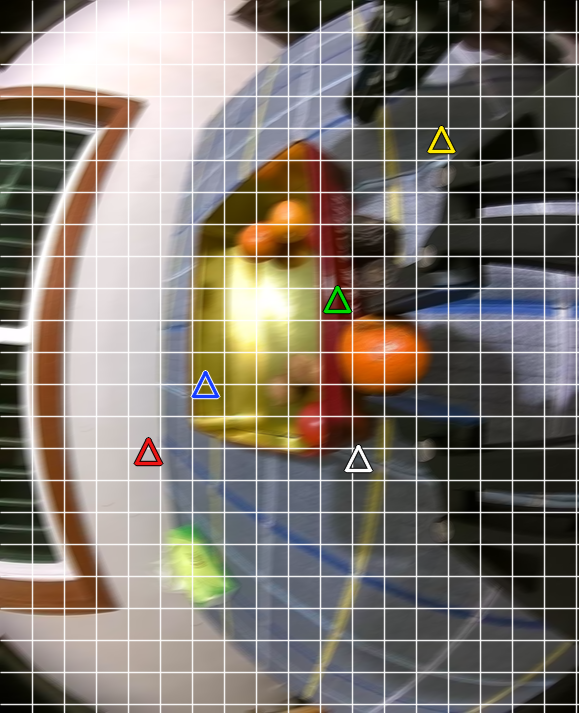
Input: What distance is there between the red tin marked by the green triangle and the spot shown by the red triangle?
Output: 62.0 cm or so.
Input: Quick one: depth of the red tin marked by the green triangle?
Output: Close to 15.4 cm.
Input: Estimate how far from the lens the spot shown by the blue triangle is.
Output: Looks like 27.3 cm.
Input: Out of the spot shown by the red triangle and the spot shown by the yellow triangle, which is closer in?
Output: The spot shown by the yellow triangle is the nearer one.
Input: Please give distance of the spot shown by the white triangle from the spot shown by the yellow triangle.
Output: Close to 24.8 cm.
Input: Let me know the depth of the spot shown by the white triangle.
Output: It's 18.1 cm away.
